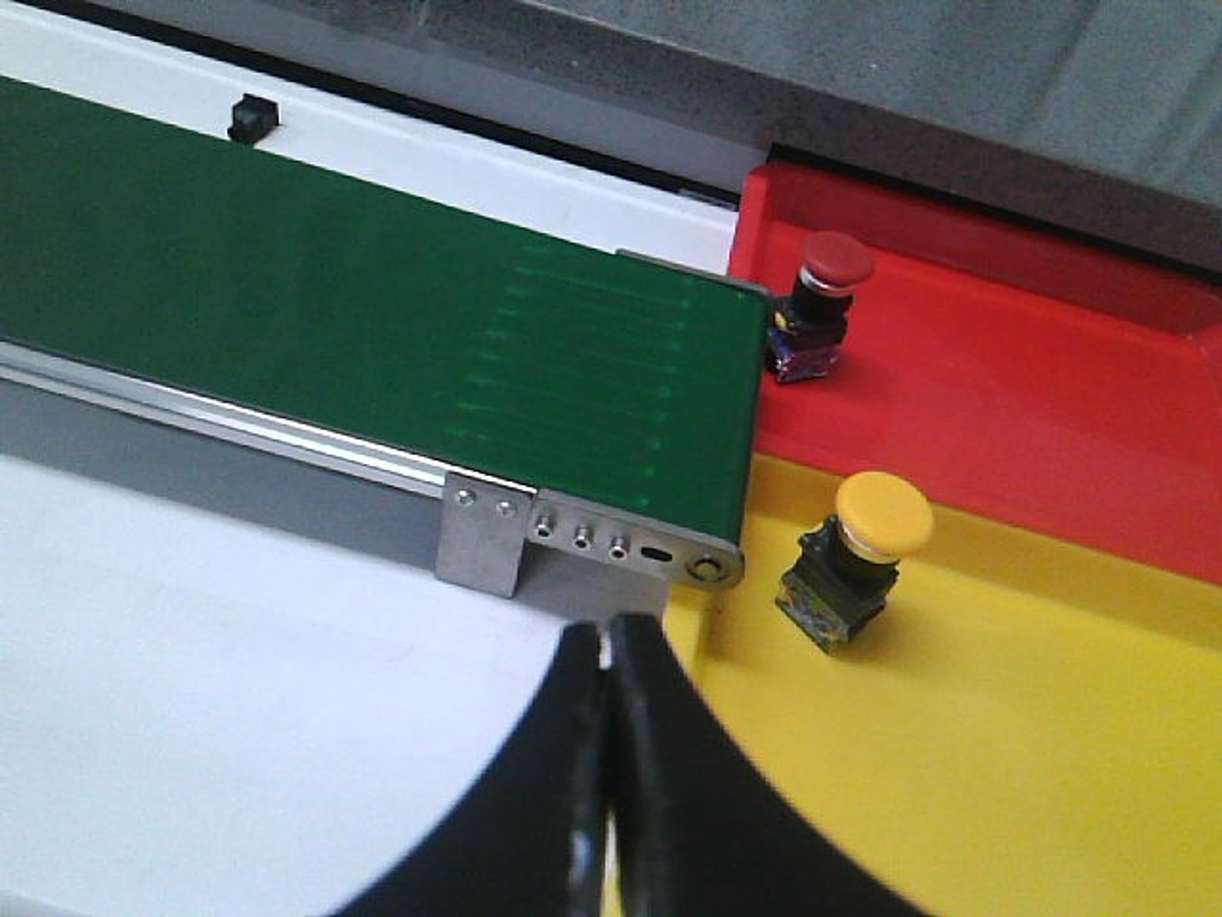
Input: Suppose I mirror this picture across its horizontal axis. Would the red button at (837, 258) then appear on the left or right?
Output: right
Input: Suppose the left side of the image were blacked out. Would the yellow button at (884, 514) be hidden?
Output: no
